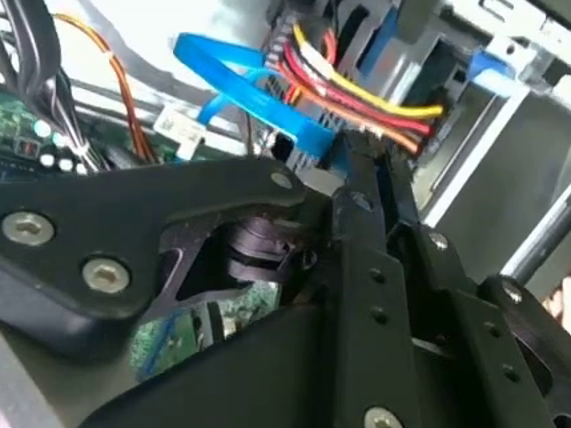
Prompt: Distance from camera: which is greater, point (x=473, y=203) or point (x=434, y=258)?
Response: Point (x=473, y=203).

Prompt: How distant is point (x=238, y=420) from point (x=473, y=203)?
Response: 21.4 centimeters.

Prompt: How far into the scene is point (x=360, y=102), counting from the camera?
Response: 16.7 centimeters.

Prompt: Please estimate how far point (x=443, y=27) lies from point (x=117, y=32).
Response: 18.6 centimeters.

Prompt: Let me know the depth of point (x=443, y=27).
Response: 16.9 centimeters.

